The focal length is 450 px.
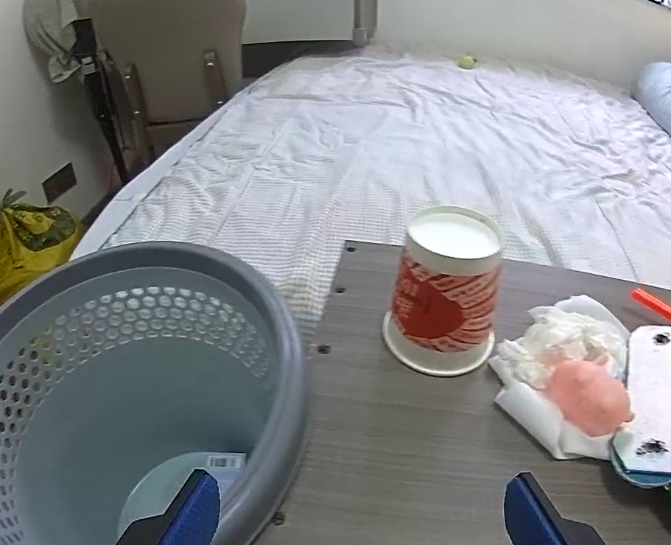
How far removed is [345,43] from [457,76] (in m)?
0.489

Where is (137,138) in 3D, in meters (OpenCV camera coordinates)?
(-0.648, -0.464, 1.352)

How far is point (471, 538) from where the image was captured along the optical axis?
0.594 ft

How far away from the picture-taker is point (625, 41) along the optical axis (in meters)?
1.337

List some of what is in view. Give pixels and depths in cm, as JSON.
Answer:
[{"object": "red-and-white paper cup", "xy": [448, 301], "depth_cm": 23.5}, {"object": "grey perforated trash basket", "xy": [113, 397], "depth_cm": 37.6}, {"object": "bed", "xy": [436, 160], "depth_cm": 71.6}, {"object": "wooden table", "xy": [422, 515], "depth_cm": 19.3}, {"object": "chair", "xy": [171, 50], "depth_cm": 111.3}]

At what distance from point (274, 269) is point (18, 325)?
0.908 ft

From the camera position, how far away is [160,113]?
127.0 centimetres

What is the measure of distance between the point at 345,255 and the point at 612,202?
0.534 meters

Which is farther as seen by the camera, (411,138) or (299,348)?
(411,138)

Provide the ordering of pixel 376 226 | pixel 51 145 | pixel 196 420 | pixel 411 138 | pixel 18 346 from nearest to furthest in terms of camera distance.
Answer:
pixel 18 346 < pixel 196 420 < pixel 376 226 < pixel 411 138 < pixel 51 145

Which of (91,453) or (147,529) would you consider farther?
(91,453)

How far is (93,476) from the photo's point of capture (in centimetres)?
37.0

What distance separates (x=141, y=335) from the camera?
1.214 ft

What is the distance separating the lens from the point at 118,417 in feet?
1.266

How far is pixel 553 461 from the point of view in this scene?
0.691 feet

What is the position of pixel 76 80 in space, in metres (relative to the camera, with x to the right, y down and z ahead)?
(-0.957, -0.761, 1.382)

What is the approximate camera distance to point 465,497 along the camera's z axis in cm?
19.9

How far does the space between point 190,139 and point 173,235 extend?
401 millimetres
